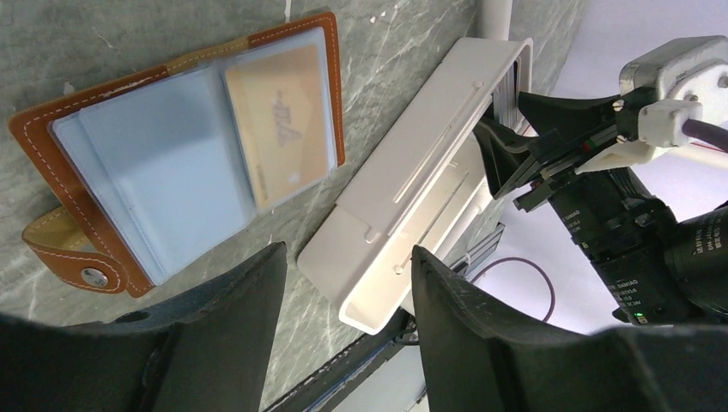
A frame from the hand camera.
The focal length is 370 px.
Where along the depth axis is the card holder near 155,156, counting from the camera? Report lengths in centimeters.
Answer:
15.9 cm.
Camera distance of the brown leather wallet near 74,227? Report lengths in centimeters.
Answer:
15.4 cm.
Can you measure the brown leather wallet near 74,227 to the card holder near 155,156? Report lengths in centimeters.
Answer:
4.4 cm.
How long is the card holder near 155,156 from one end to the other? Report lengths in centimeters.
Answer:
16.2 cm.
Distance of the tan card near 274,83 from the lens? Report lengths in centimeters.
Answer:
19.0 cm.
